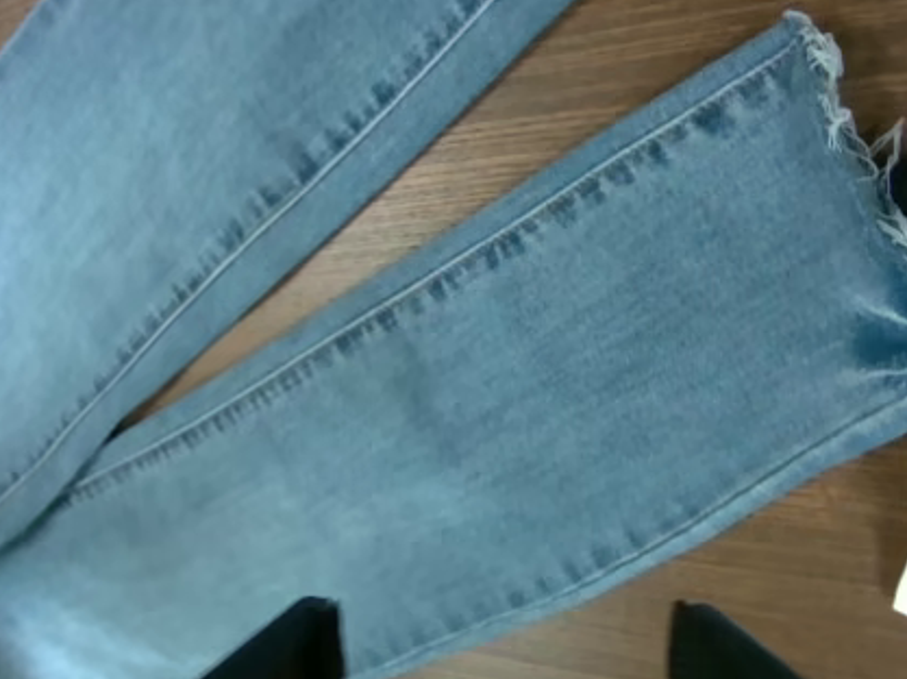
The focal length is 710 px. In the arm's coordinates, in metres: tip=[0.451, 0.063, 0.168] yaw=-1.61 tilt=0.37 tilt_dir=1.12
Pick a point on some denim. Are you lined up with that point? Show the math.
Denim: pixel (673, 331)
Where the gripper would land: (672, 341)
Error right in the image ≈ 0.000 m
Error up in the image ≈ 0.004 m
Image right, in the arm's axes = (cos(yaw), sin(yaw)) = (cos(-1.61), sin(-1.61)) = (-0.039, -0.999)
Image up, in the arm's axes = (-sin(yaw), cos(yaw)) = (0.999, -0.039)
Move = error right × image right + error up × image up = 0.000 × (-0.039, -0.999) + 0.004 × (0.999, -0.039) = (0.004, 0.000) m
Target = tip + move = (0.451, 0.063) + (0.004, 0.000) = (0.455, 0.063) m
Length of the move = √(0.004² + 0.000²) = 0.004 m
Lined up (within 0.02 m)? 0.004 < 0.02, so yes
